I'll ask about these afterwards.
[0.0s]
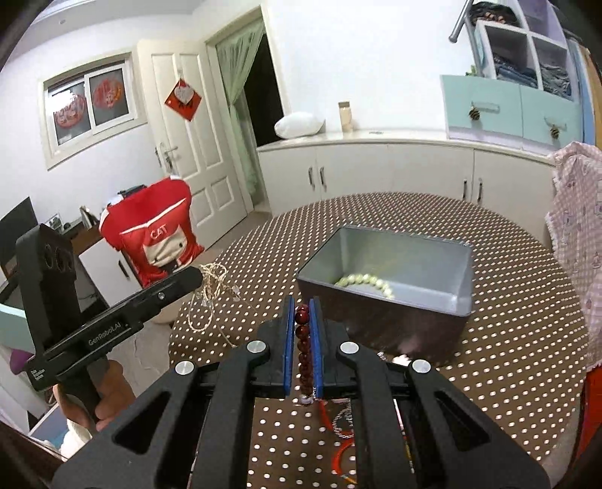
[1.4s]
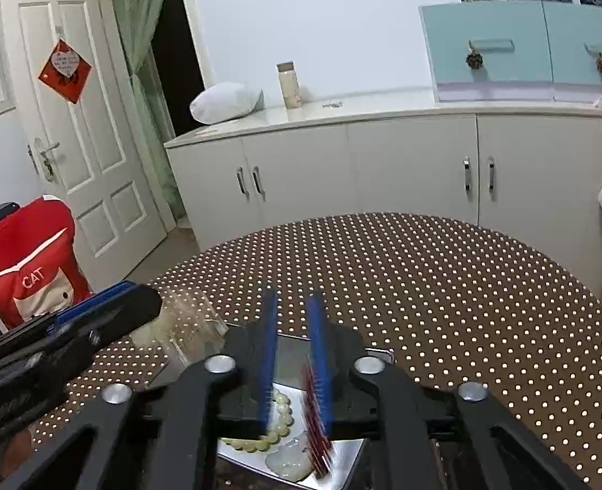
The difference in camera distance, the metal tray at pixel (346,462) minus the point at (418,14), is -86 cm.
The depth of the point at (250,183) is 116 cm.
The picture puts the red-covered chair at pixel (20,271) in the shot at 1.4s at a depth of 73 cm.
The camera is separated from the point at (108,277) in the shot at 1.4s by 182 cm.
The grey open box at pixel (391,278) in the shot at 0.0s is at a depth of 25 cm.
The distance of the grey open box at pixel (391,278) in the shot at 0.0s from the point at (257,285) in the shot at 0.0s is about 17 cm.
